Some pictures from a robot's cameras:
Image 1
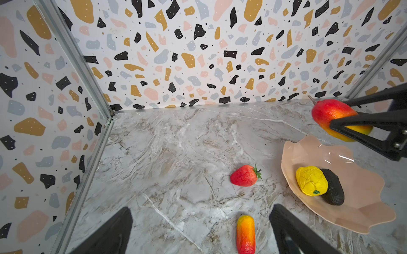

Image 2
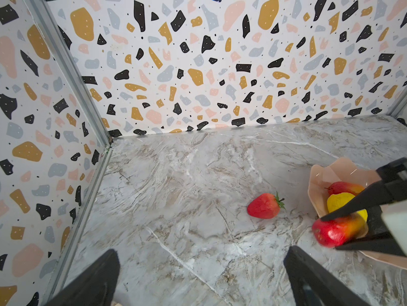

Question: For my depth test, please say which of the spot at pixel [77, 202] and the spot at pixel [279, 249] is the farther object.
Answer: spot at pixel [77, 202]

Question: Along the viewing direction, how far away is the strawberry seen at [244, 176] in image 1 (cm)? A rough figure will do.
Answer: 39

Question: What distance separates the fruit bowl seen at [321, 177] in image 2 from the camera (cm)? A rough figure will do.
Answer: 45

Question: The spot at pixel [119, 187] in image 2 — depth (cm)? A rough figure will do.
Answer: 49

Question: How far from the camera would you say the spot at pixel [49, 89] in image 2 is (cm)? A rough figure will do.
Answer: 44

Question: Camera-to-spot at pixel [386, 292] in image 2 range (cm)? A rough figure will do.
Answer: 31

